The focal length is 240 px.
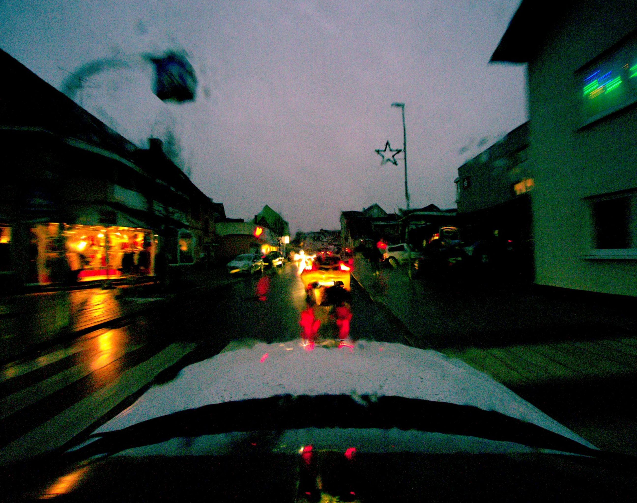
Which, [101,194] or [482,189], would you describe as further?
[482,189]

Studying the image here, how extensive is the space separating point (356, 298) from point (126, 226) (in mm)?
11910

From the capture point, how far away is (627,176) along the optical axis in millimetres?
4386

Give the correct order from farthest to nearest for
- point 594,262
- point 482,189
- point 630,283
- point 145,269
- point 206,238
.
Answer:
point 482,189 > point 206,238 > point 145,269 > point 594,262 > point 630,283

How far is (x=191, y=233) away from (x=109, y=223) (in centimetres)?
732

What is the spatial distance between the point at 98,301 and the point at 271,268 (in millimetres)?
15365

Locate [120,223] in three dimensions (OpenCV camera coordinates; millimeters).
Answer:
(-9841, -1262, 11605)

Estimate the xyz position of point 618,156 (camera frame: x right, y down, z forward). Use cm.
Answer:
(557, -174, 450)

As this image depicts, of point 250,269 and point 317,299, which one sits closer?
point 317,299

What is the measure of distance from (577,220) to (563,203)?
0.50 metres

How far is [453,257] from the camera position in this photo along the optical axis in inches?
395

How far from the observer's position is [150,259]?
43.1 ft

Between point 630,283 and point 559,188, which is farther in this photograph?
point 559,188

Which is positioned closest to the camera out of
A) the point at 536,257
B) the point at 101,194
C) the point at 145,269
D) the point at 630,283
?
the point at 630,283

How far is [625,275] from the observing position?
447 centimetres

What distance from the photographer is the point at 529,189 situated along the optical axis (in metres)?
6.25

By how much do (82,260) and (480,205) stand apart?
33.4 meters

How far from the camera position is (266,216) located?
2438 inches

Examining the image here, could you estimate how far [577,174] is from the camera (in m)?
5.18

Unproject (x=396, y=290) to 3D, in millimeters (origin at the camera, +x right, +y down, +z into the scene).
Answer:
(2577, 1404, 8392)

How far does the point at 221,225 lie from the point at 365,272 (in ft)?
62.4

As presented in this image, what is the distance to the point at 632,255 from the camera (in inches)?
173

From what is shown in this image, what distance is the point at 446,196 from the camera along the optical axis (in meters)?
10.8
